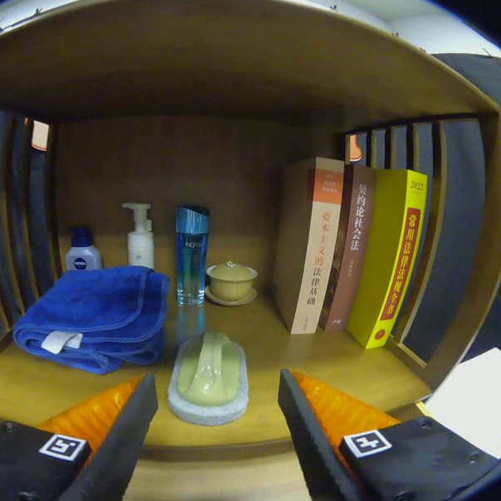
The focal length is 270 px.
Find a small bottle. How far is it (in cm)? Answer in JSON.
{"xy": [83, 252], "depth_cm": 41.6}
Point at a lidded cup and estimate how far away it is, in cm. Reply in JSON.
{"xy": [231, 283], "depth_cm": 41.5}
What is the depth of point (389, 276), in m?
0.286
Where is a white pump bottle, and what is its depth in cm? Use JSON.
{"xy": [140, 235], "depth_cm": 42.1}
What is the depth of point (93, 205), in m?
0.430
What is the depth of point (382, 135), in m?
0.329
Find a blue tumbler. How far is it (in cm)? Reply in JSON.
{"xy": [190, 252], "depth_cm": 42.1}
